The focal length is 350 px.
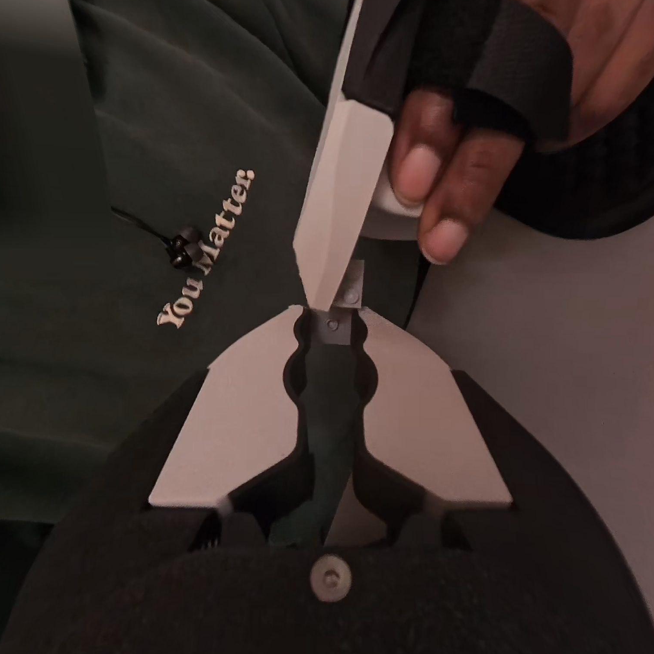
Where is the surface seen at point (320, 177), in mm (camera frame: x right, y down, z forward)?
(-1, -40, 93)

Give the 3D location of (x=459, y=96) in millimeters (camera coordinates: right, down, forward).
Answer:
(32, -56, 85)

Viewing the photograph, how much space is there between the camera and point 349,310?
5.17 inches

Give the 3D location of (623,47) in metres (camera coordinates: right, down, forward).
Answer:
(0.088, -0.083, 0.104)

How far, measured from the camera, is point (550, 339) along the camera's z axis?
0.223 metres

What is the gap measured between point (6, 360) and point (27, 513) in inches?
3.55

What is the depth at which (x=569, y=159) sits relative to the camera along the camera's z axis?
9.42 inches

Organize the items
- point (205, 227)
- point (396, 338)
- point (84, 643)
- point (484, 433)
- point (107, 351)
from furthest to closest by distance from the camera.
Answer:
point (205, 227), point (107, 351), point (396, 338), point (484, 433), point (84, 643)

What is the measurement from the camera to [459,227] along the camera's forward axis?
0.321 ft

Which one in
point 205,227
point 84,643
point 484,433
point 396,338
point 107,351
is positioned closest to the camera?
point 84,643

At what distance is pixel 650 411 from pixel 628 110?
19.0 centimetres

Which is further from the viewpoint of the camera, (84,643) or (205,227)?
(205,227)

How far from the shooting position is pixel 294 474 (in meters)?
0.071

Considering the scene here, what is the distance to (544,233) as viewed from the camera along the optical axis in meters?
0.250

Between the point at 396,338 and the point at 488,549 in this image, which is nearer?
the point at 488,549

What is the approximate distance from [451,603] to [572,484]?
1.42 inches

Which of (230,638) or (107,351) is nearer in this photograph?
(230,638)

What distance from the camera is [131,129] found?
9.28 inches

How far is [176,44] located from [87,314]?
0.210 m

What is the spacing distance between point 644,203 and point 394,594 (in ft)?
0.859

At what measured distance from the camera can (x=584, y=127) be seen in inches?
4.80

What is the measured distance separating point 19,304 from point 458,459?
0.256 meters

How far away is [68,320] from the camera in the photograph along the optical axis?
0.219 meters
